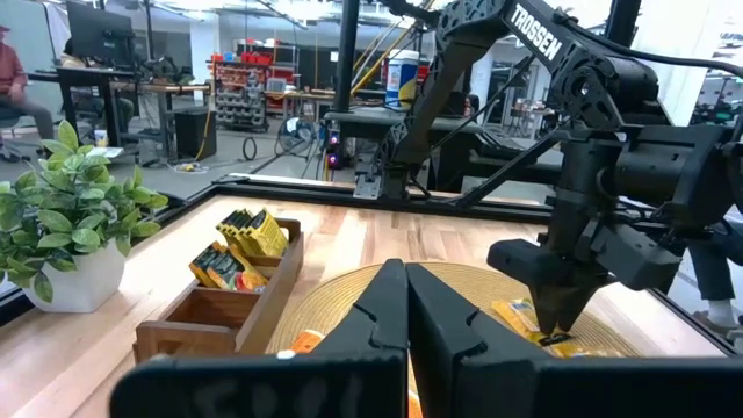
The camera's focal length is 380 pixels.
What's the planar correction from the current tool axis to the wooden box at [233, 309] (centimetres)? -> left by 15.3 cm, then down by 16.5 cm
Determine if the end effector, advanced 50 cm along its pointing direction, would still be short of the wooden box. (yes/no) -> no
